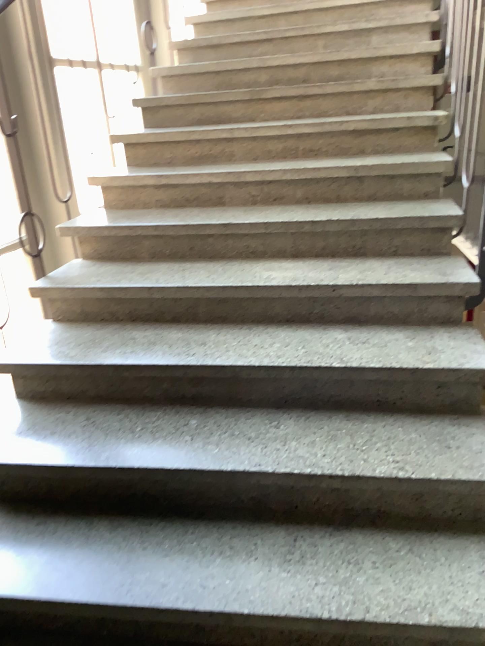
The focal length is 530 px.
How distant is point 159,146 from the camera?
247cm

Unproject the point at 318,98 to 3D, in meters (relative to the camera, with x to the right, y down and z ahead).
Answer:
(0.37, -1.04, 2.56)

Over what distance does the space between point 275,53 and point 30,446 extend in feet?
8.07

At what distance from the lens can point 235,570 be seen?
120 cm

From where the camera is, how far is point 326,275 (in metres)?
1.79

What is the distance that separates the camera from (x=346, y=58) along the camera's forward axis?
2.79 m

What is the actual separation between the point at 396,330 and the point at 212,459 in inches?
26.5

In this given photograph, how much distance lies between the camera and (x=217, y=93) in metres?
2.73

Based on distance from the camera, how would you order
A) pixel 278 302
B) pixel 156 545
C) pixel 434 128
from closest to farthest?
1. pixel 156 545
2. pixel 278 302
3. pixel 434 128

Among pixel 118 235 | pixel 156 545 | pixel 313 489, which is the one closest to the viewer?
pixel 156 545

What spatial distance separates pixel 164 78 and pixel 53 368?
1.93m

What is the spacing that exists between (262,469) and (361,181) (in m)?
1.26

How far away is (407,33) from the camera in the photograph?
2834mm

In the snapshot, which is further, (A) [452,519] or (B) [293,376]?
(B) [293,376]

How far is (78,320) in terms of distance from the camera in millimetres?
1873

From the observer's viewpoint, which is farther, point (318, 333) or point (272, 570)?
point (318, 333)

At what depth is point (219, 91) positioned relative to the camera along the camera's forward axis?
2.75 meters

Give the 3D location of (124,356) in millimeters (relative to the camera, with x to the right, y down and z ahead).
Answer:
(-370, 126, 1682)

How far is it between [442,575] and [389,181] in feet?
4.79

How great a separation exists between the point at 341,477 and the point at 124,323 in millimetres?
891

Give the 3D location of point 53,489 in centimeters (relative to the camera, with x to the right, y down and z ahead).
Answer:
(-53, 49, 150)

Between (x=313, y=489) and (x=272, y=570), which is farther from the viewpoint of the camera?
(x=313, y=489)

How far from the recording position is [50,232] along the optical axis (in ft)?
7.60
